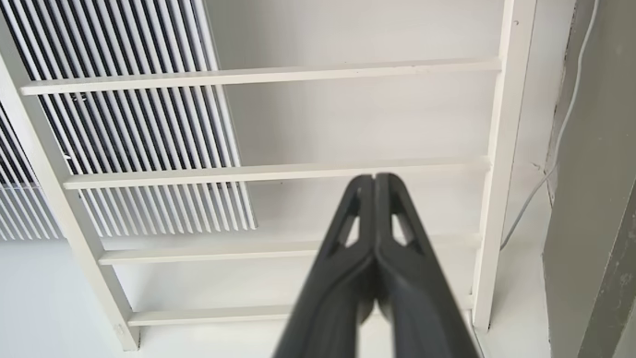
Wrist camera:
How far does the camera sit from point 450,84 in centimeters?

98.2

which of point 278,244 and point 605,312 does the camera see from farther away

point 278,244

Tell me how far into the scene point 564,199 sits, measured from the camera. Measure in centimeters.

92.2

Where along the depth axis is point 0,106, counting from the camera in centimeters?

103.8

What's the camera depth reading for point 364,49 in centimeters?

97.0

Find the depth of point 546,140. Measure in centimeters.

102.4

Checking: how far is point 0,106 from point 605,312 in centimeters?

133.0

